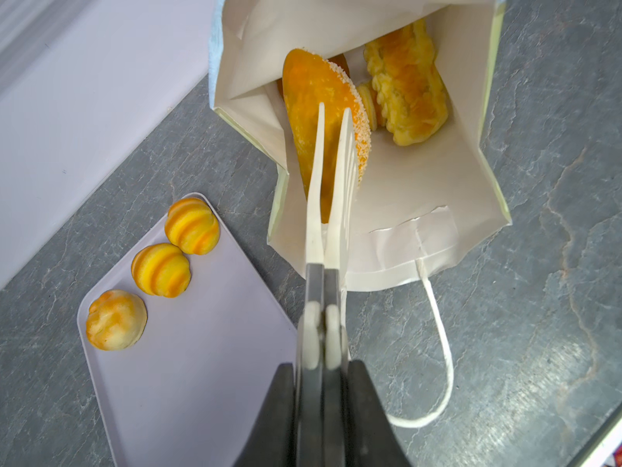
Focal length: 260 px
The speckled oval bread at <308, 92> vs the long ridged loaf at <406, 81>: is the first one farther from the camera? No
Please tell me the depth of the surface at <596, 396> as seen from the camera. About 22.2 cm
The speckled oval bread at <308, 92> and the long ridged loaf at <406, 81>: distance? About 15.5 cm
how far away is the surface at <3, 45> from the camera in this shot About 37.2 cm
